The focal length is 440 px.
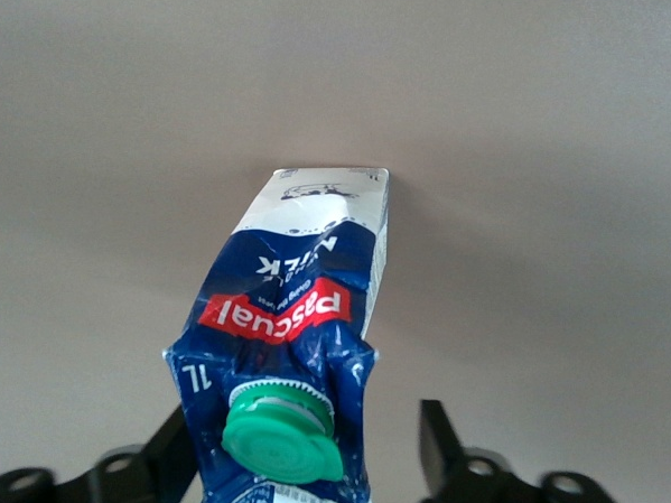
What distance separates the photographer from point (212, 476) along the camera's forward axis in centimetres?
12.9

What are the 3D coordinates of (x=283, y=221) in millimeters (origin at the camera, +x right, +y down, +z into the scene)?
(-23, -13, 192)

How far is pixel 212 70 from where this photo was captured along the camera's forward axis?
261mm

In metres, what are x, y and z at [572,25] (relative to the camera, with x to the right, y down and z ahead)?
(0.129, -0.123, 0.232)

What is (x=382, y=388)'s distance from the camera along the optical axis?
358 millimetres

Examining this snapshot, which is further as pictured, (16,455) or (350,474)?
(16,455)

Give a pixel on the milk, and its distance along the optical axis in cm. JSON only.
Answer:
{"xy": [292, 311], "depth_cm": 14.3}

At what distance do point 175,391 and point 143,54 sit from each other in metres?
0.272

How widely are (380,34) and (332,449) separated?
219 mm

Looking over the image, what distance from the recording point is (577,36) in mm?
234

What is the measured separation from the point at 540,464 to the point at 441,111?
1.066ft

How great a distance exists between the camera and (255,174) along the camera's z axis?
0.943 feet

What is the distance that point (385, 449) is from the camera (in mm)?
390

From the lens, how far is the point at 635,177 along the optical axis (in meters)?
0.264

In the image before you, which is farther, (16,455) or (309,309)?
(16,455)

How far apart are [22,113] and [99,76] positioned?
0.203 feet

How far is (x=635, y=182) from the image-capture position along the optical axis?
0.868ft

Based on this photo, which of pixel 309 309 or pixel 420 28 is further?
pixel 420 28
